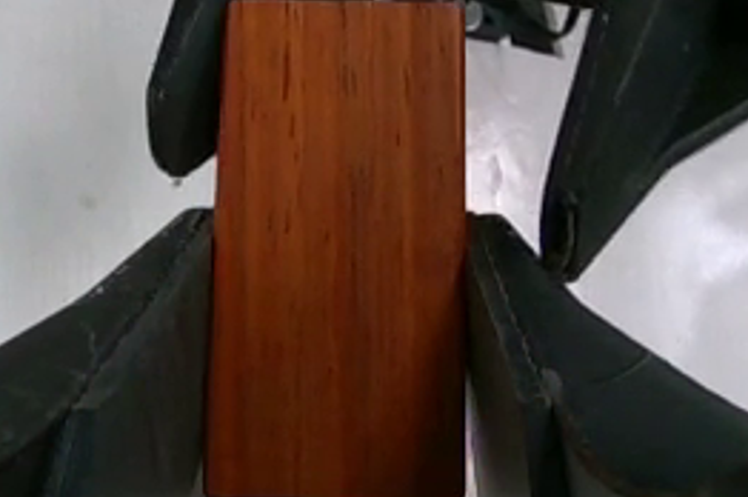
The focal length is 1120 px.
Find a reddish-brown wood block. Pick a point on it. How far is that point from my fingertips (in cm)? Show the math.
Where the fingertips would meet: at (338, 238), depth ≈ 14.9 cm
Reddish-brown wood block: at (338, 244), depth ≈ 12.9 cm
Forward = object depth − fingertip depth = 12.9 − 14.9 = -2.0 cm
Right of the fingertips ≈ 0.1 cm
Down from the fingertips ≈ -0.2 cm
Distance = √(forward² + right² + down²) = √((-2.0)² + 0.1² + (-0.2)²) = 2.0 cm
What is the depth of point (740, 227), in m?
0.68
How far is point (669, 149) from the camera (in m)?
0.15
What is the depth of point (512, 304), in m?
0.11
